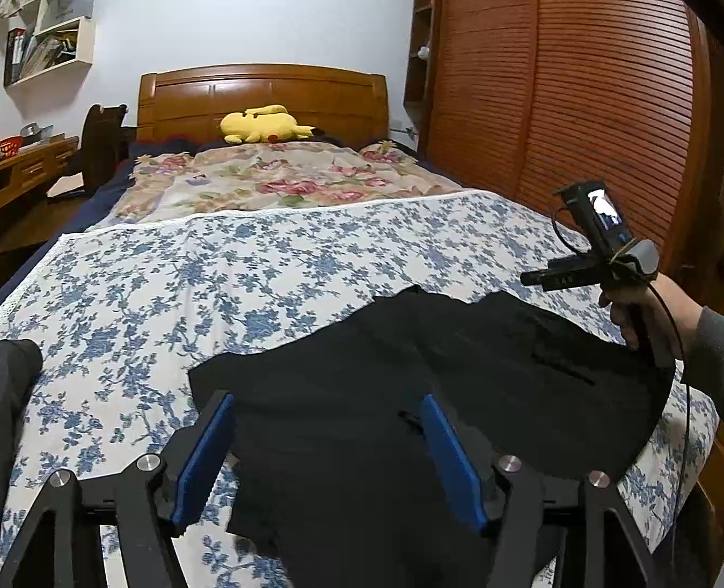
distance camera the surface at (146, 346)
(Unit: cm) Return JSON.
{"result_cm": 30.5}
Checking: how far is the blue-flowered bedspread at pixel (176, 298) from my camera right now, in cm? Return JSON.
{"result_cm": 38.1}
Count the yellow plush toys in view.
There is one yellow plush toy.
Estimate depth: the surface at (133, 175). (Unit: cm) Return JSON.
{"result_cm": 100.0}
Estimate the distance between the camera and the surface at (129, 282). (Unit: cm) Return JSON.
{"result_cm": 39.6}
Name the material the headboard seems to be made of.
Varnished brown wood.
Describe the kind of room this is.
It is a bedroom with a large bed in it.
